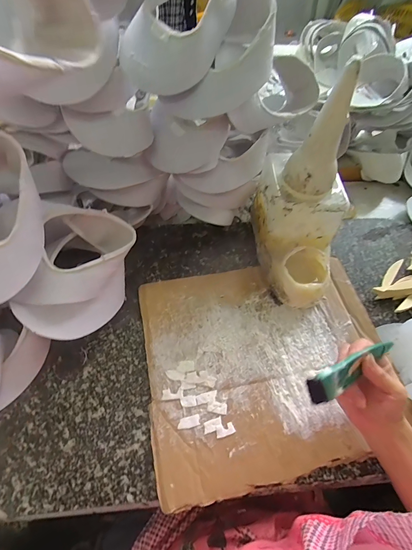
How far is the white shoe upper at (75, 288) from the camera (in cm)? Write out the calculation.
Edges: (96, 210), (52, 340)
Actual size parallel to the image plane ≈ 17.9 cm
Size in the image = √((96 - 52)² + (340 - 210)²) = 137 px
Focal length ≈ 310 px
Depth = focal length · actual size / size in the image = 310 · 17.9 / 137 = 40.5 cm
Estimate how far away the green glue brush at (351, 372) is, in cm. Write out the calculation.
Edges: (309, 393), (393, 345)
Actual size parallel to the image plane ≈ 9.9 cm
Size in the image = √((393 - 309)² + (393 - 345)²) = 97 px
Depth = focal length · actual size / size in the image = 310 · 9.9 / 97 = 31.6 cm
